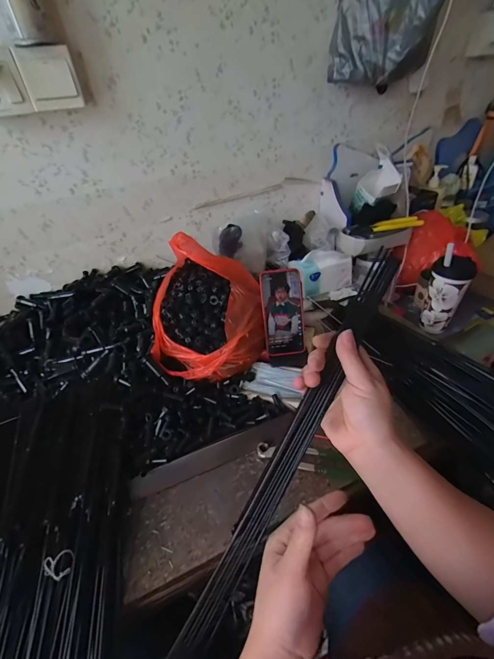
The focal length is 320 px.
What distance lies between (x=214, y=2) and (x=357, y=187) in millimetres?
526

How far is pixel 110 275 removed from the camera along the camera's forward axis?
789mm

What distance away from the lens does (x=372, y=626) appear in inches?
18.31

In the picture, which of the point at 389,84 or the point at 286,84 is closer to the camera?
the point at 286,84

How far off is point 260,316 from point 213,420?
0.21 meters

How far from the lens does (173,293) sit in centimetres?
65.4

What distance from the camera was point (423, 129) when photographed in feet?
3.23

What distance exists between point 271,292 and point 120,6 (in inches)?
22.36

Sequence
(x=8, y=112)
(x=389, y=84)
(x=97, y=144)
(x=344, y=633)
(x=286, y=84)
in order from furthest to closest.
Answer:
1. (x=389, y=84)
2. (x=286, y=84)
3. (x=97, y=144)
4. (x=8, y=112)
5. (x=344, y=633)

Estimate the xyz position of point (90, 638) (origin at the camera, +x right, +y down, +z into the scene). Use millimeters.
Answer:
(-175, 345, 343)

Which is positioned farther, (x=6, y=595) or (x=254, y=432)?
(x=254, y=432)

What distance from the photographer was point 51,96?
57.7 cm

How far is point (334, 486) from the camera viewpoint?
18.92 inches

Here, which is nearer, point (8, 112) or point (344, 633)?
point (344, 633)

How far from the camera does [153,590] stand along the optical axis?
0.40 meters

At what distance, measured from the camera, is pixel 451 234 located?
2.834 ft

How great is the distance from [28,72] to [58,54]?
2.30 inches

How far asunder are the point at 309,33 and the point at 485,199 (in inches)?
31.35

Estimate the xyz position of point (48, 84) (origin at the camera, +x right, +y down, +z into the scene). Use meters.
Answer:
(-0.344, -0.423, 0.567)

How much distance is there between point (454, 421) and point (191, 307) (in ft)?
1.65

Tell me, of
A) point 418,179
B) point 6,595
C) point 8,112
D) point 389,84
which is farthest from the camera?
point 418,179

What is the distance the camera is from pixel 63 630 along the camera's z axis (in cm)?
34.2

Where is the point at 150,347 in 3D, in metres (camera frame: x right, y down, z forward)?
(-0.182, 0.036, 0.599)
